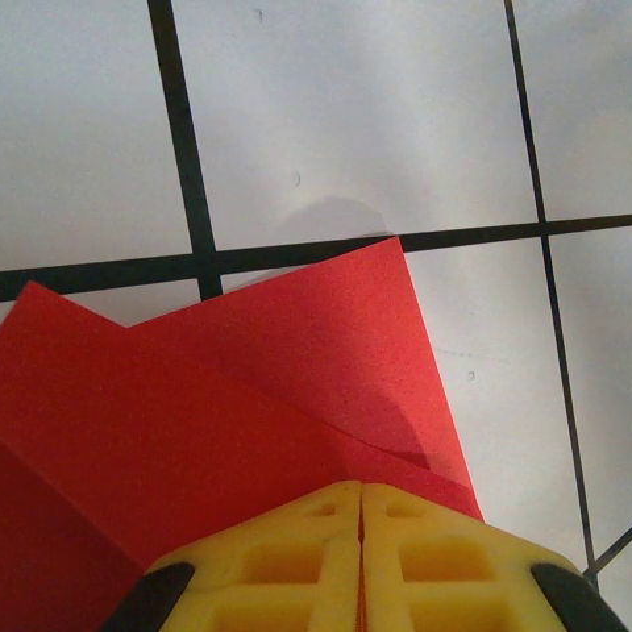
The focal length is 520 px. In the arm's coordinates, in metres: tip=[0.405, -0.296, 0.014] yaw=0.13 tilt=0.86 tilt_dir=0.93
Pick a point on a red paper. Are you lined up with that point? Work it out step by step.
Red paper: pixel (96, 448)
Where the gripper would land if lowered straight down: (341, 503)
Gap right in the picture ≈ -0.045 m
Gap up in the picture ≈ 0.014 m
Picture right, in the arm's axes = (cos(yaw), sin(yaw)) = (cos(0.13), sin(0.13)) = (0.992, 0.130)
Picture up, in the arm's axes = (-sin(yaw), cos(yaw)) = (-0.130, 0.992)
Move = gap right · picture right + gap up · picture up = -0.045 · (0.992, 0.130) + 0.014 · (-0.130, 0.992) = (-0.046, 0.008) m
Goal = tip + move = (0.405, -0.296) + (-0.046, 0.008) = (0.359, -0.288) m
Length of the move = √((-0.046)² + 0.008²) = 0.047 m
Lined up (within 0.02 m)? 0.047 ≥ 0.02, so no
